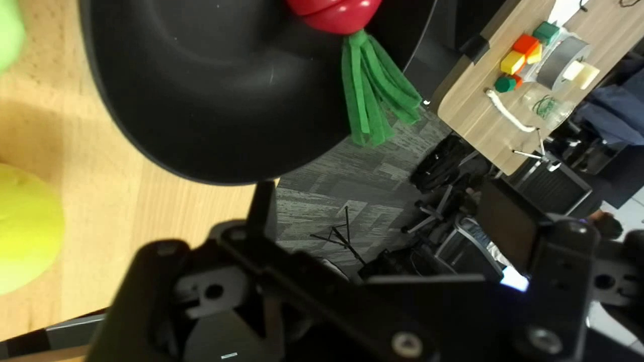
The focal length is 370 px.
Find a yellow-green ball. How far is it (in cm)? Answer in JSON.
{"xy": [32, 222], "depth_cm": 16.3}
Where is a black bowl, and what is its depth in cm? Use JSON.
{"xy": [215, 71], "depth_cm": 21.6}
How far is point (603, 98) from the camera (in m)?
2.655
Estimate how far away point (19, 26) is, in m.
0.127
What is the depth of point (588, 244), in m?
0.112
